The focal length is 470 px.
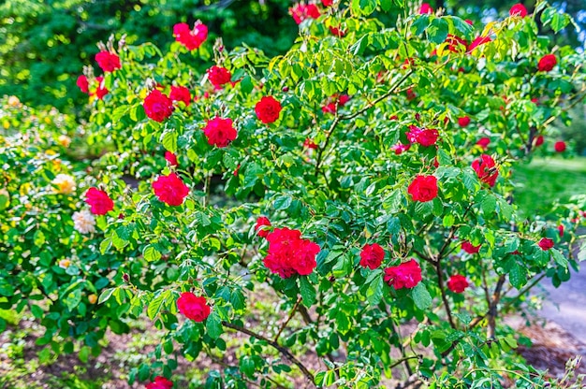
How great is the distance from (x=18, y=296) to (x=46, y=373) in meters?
0.94

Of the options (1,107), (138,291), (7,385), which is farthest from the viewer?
(1,107)

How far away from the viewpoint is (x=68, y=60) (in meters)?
8.04

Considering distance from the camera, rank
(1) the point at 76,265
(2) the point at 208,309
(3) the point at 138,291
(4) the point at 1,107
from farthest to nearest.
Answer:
(4) the point at 1,107 → (1) the point at 76,265 → (3) the point at 138,291 → (2) the point at 208,309

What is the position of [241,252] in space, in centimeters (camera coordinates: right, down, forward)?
(-30, 33, 268)

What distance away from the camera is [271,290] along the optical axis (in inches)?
175

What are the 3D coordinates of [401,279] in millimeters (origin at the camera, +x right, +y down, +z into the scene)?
(329, 258, 1436)

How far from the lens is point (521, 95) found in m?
2.56

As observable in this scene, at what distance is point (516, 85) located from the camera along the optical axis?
8.46 ft

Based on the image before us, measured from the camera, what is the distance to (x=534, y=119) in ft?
7.77

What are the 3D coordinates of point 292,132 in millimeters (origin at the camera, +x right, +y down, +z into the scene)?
(-2, -295, 2236)

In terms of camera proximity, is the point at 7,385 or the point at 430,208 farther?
the point at 7,385

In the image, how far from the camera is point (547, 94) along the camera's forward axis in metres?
2.77

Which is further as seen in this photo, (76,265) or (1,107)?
(1,107)

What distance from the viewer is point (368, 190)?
1710 millimetres

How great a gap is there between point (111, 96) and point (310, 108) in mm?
1096

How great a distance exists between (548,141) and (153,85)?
295cm

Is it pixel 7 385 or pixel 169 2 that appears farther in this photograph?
pixel 169 2

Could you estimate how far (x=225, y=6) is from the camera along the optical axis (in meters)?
7.55

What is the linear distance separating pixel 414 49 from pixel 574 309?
3813mm

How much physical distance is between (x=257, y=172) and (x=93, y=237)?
1.29 meters

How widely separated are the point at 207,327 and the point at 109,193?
3.16 feet

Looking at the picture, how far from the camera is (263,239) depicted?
187cm
